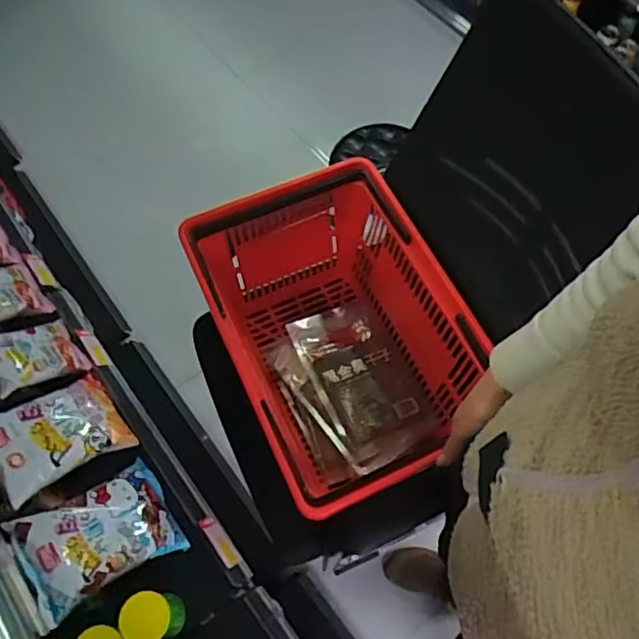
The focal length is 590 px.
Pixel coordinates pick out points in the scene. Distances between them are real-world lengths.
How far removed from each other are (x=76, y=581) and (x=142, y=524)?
11.7 cm

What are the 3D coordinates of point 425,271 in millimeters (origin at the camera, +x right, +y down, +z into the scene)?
(155, -70, 860)

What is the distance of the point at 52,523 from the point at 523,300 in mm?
781

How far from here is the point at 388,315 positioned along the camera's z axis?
3.312ft

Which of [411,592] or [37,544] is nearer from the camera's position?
[37,544]

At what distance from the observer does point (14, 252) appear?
3.839 ft

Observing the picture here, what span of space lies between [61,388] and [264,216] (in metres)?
0.456

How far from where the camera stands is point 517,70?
85.5cm

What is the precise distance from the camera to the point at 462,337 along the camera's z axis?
818mm

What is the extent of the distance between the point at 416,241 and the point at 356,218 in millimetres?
167

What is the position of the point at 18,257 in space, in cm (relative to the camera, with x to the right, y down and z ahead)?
(-58.9, -12.1, 117.1)

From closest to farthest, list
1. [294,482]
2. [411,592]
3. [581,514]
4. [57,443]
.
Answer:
[581,514]
[294,482]
[57,443]
[411,592]

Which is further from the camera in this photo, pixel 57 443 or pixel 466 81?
pixel 57 443

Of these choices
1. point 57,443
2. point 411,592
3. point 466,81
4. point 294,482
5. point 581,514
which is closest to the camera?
point 581,514

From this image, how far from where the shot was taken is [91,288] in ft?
4.867

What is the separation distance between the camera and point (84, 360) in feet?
3.526

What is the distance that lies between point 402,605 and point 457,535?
89.4cm

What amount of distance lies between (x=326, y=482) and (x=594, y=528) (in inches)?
26.24

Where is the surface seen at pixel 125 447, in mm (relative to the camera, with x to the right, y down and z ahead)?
(-326, 214, 996)

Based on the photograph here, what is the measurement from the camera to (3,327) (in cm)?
106.4

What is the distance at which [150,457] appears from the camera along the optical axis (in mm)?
1007

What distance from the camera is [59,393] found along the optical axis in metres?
0.996

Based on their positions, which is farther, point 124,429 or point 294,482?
point 124,429
